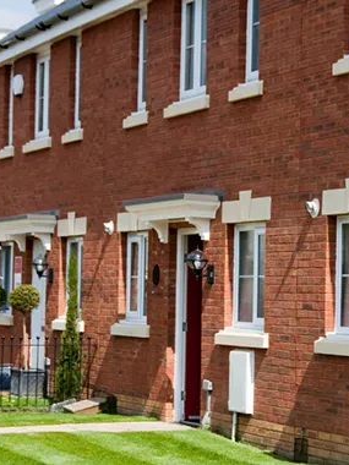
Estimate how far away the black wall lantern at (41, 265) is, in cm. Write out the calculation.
Edge pixels: (40, 255), (40, 278)
Physical span ≈ 38.0 cm
Apparent span = 278 - 255 = 23 px
Focal length ≈ 1220 px
Distance = focal length · physical span / apparent span = 1220 · 38.0 / 23 = 2015.7 cm
